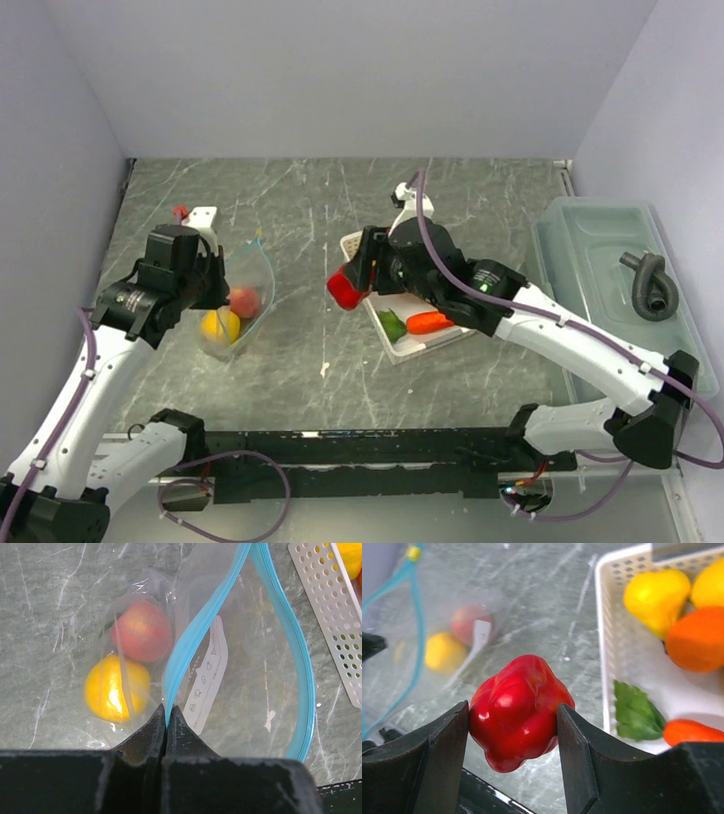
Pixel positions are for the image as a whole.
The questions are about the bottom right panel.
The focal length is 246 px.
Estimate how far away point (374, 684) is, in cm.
61.2
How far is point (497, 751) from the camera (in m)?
0.14
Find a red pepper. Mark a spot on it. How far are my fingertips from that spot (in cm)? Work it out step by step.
Where the fingertips would meet: at (514, 708), depth ≈ 14.9 cm
Red pepper: at (520, 709), depth ≈ 12.7 cm
Forward = object depth - fingertip depth = 12.7 - 14.9 = -2.2 cm
Right of the fingertips ≈ 0.4 cm
Down from the fingertips ≈ -0.2 cm
Distance = sqrt(forward^2 + right^2 + down^2) = sqrt((-2.2)^2 + 0.4^2 + (-0.2)^2) = 2.2 cm
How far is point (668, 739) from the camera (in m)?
0.30
